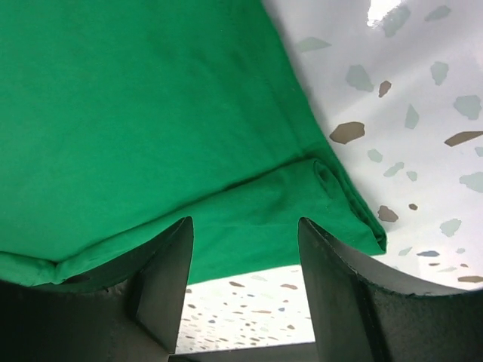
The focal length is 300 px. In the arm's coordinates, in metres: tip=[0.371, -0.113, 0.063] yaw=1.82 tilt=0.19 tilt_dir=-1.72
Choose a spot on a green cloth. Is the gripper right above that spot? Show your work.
Green cloth: at (152, 113)
Spot straight below the gripper: (260, 153)
Offset right in the image ≈ -0.068 m
Offset up in the image ≈ 0.021 m
Image right, in the arm's axes = (cos(yaw), sin(yaw)) = (cos(1.82), sin(1.82)) = (-0.247, 0.969)
Image up, in the arm's axes = (-sin(yaw), cos(yaw)) = (-0.969, -0.247)
Move = offset right · image right + offset up · image up = -0.068 · (-0.247, 0.969) + 0.021 · (-0.969, -0.247) = (-0.004, -0.071) m
Goal = tip + move = (0.371, -0.113) + (-0.004, -0.071) = (0.367, -0.184) m
Distance to move = √((-0.004)² + (-0.071)²) = 0.071 m
Lined up (within 0.02 m)? 0.071 ≥ 0.02, so no
